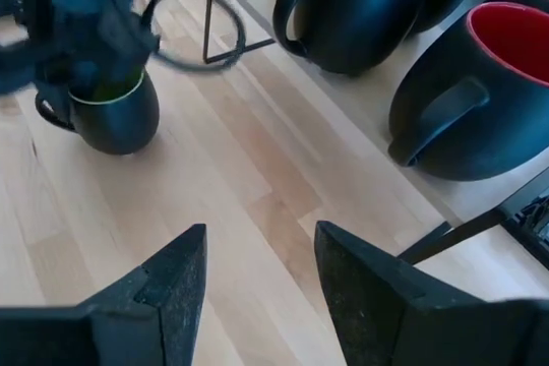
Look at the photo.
Compute the lateral displacement of the dark red mug at (x=473, y=112) from the center of the fingertips. Answer in a sentence.
It's 5.4 inches right.
How far in the gripper's pointing direction does the dark red mug at (x=473, y=112) lie beyond the fingertips? Tell me briefly.
Approximately 4.2 inches.
To aim straight at the dark red mug at (x=473, y=112), how far up or down in the tool frame should the gripper travel? Tell me briefly.
About 1.0 inches up.
